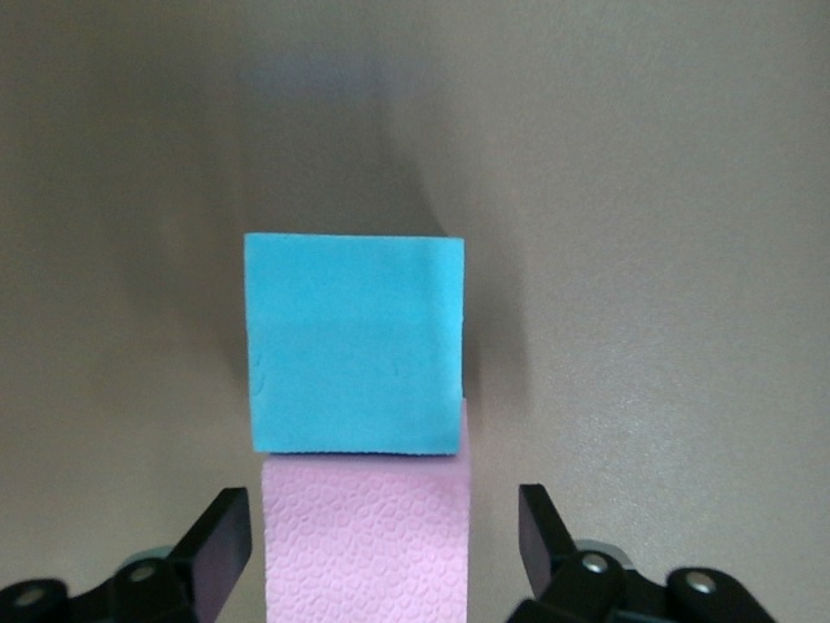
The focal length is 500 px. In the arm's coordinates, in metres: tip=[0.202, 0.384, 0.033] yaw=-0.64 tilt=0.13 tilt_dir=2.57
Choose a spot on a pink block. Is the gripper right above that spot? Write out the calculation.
Pink block: at (367, 531)
Going straight down, the gripper lands at: (384, 496)
Gap right in the image ≈ -0.001 m
Gap up in the image ≈ 0.003 m
Image right, in the arm's axes = (cos(yaw), sin(yaw)) = (cos(-0.64), sin(-0.64)) = (0.802, -0.597)
Image up, in the arm's axes = (-sin(yaw), cos(yaw)) = (0.597, 0.802)
Move = gap right * image right + gap up * image up = -0.001 * (0.802, -0.597) + 0.003 * (0.597, 0.802) = (0.001, 0.003) m
Goal = tip + move = (0.202, 0.384) + (0.001, 0.003) = (0.203, 0.387) m
Length of the move = sqrt(0.001^2 + 0.003^2) = 0.003 m
Lined up (within 0.02 m)? 0.003 < 0.02, so yes
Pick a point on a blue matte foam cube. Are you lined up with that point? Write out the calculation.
Blue matte foam cube: at (355, 317)
Going straight down, the gripper lands at: (384, 496)
Gap right in the image ≈ -0.002 m
Gap up in the image ≈ 0.062 m
Image right, in the arm's axes = (cos(yaw), sin(yaw)) = (cos(-0.64), sin(-0.64)) = (0.802, -0.597)
Image up, in the arm's axes = (-sin(yaw), cos(yaw)) = (0.597, 0.802)
Move = gap right * image right + gap up * image up = -0.002 * (0.802, -0.597) + 0.062 * (0.597, 0.802) = (0.035, 0.051) m
Goal = tip + move = (0.202, 0.384) + (0.035, 0.051) = (0.237, 0.435) m
Length of the move = sqrt(0.035^2 + 0.051^2) = 0.062 m
Lined up (within 0.02 m)? 0.062 >= 0.02, so no
